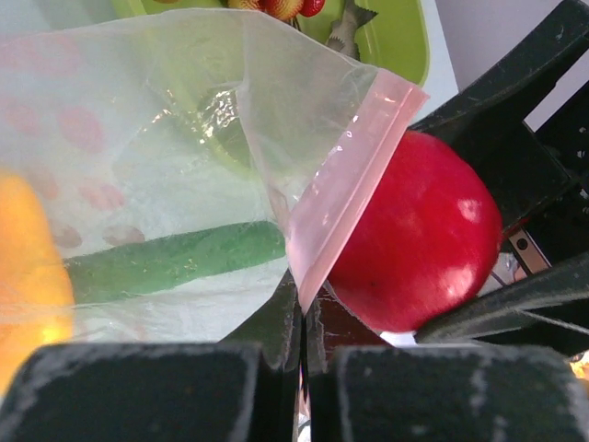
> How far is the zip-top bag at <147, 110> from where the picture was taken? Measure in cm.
34.0 cm.
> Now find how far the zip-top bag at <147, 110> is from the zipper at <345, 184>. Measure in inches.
10.5 in.
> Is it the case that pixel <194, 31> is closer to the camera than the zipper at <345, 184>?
No.
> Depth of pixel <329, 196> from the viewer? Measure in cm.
12.9 cm.
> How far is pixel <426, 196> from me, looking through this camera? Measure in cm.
13.4 cm.
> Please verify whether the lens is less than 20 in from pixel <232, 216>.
Yes.
